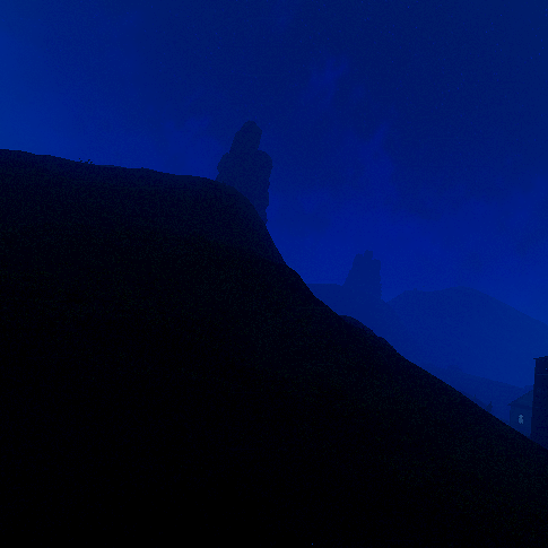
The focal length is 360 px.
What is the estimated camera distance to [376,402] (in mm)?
21063

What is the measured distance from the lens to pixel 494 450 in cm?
2109

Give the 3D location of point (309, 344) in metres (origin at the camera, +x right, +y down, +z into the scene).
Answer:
(2.55, 4.96, 25.97)

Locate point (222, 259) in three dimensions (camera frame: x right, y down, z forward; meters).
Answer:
(-3.59, -1.06, 25.84)

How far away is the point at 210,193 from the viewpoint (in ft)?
138

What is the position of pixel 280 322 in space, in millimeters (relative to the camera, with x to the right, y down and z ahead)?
(546, 3437, 26131)

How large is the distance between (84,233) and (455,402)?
2821 centimetres

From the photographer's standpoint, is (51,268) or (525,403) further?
(525,403)

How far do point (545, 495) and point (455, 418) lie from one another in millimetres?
7182

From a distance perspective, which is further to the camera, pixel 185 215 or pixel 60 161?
pixel 60 161

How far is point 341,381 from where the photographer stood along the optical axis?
72.8 feet

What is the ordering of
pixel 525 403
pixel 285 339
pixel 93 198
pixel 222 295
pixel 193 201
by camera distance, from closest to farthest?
pixel 222 295
pixel 285 339
pixel 93 198
pixel 193 201
pixel 525 403

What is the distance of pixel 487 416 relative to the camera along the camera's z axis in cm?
2574

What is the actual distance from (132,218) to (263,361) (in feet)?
53.3

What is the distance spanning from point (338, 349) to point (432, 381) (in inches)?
344

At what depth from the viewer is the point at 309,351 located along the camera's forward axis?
25.3 m

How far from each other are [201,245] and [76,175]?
21.7 m

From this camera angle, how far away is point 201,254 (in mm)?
24896

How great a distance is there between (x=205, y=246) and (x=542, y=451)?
26.3m

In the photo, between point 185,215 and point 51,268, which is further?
point 185,215

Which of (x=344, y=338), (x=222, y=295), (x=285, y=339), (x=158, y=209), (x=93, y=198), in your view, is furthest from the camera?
(x=158, y=209)

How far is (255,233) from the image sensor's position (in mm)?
42351

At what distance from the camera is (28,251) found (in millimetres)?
20338
